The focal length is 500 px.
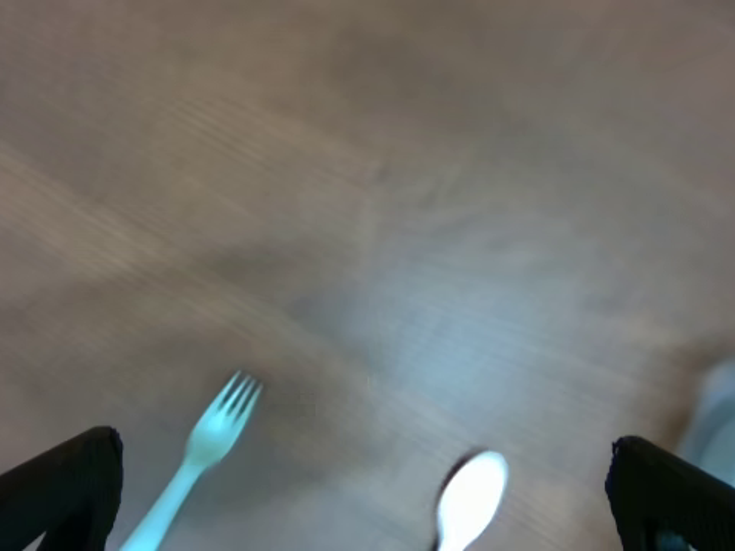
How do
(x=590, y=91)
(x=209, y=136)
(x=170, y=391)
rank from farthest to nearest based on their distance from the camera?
1. (x=590, y=91)
2. (x=209, y=136)
3. (x=170, y=391)

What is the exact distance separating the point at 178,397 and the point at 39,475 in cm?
24.6

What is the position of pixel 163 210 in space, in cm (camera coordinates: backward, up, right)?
(-31.9, 4.2, -13.1)

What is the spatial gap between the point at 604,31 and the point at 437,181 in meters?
0.175

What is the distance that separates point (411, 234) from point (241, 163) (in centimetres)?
12.2

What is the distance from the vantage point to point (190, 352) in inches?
12.15

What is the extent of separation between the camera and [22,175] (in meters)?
0.315

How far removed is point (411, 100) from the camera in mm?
344

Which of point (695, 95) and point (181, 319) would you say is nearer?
point (181, 319)

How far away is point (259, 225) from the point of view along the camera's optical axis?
0.323 m

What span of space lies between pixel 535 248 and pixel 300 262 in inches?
6.21

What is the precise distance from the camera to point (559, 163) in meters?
0.347

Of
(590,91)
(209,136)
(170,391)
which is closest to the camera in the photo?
(170,391)

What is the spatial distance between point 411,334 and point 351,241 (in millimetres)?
72

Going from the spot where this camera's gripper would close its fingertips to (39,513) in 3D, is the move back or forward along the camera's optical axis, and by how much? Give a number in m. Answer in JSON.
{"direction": "back", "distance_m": 0.023}

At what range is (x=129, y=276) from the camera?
1.023ft

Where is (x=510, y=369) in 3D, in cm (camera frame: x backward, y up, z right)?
(-32.4, -6.1, 9.3)

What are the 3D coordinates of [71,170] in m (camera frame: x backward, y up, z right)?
(-0.318, 0.067, -0.190)

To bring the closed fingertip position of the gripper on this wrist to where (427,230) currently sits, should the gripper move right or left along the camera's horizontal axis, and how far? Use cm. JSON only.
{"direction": "right", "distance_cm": 4.1}

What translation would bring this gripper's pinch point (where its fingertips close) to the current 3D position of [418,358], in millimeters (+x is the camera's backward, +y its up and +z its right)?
(-225, -20, 34)

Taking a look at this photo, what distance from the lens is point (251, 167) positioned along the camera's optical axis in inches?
12.93

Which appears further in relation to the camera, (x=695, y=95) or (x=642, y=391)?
(x=695, y=95)

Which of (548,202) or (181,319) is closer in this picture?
(181,319)

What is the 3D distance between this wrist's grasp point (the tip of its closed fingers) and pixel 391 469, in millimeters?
231

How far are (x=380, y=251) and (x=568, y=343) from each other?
14.0 cm

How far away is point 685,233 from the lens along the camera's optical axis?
1.142 ft

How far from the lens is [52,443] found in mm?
295
